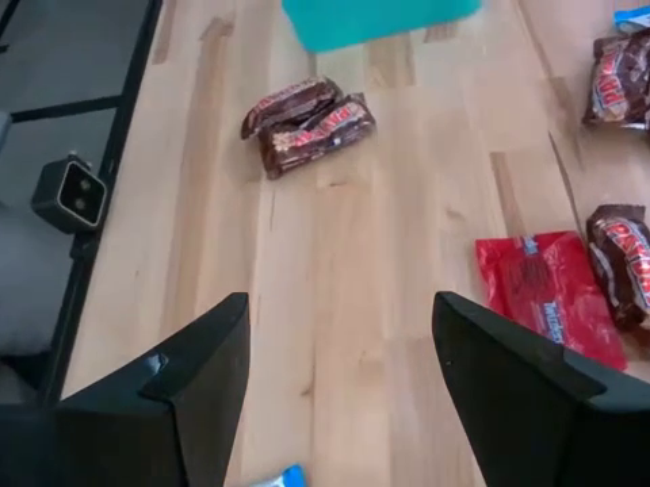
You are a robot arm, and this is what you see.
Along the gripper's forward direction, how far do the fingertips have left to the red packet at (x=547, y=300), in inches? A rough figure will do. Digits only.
5

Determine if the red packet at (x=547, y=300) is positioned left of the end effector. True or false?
false

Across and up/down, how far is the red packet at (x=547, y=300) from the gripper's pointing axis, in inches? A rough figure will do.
5 right, 3 down

